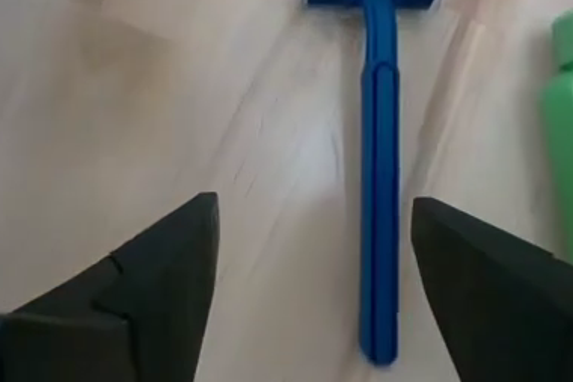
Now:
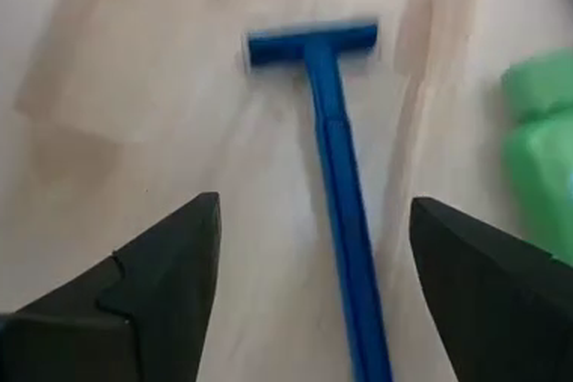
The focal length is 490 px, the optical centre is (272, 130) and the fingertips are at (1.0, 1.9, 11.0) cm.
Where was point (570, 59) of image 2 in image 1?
out of view
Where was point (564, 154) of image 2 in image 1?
out of view
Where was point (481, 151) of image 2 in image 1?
[523, 94]
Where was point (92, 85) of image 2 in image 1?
out of view
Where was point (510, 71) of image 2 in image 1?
[563, 17]
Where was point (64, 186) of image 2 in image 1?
[108, 76]
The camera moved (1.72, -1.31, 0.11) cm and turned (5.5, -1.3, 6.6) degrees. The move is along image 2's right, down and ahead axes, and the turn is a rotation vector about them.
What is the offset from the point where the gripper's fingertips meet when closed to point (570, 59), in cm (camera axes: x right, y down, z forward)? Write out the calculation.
Match in image 1: out of view, so can't triangulate
Estimated depth ≈ 14.6 cm
Right of the camera = (x - centre x) * depth / focal length = (570 - 272) * 14.6 / 490 = 8.9 cm
Down from the camera = (y - centre y) * depth / focal length = (59 - 130) * 14.6 / 490 = -2.1 cm
Offset = (right, down, depth) - fingertips = (8.9, -2.1, 14.6) - (1.0, 1.9, 11.0) = (7.9, -4.0, 3.6) cm
Would the fingertips close on that exact spot? no
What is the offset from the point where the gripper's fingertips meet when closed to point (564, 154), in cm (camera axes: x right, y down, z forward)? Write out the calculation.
Match in image 1: out of view, so can't triangulate
Estimated depth ≈ 13.9 cm
Right of the camera = (x - centre x) * depth / focal length = (564 - 272) * 13.9 / 490 = 8.3 cm
Down from the camera = (y - centre y) * depth / focal length = (154 - 130) * 13.9 / 490 = 0.7 cm
Offset = (right, down, depth) - fingertips = (8.3, 0.7, 13.9) - (1.0, 1.9, 11.0) = (7.3, -1.2, 2.9) cm
Would the fingertips close on that exact spot? no
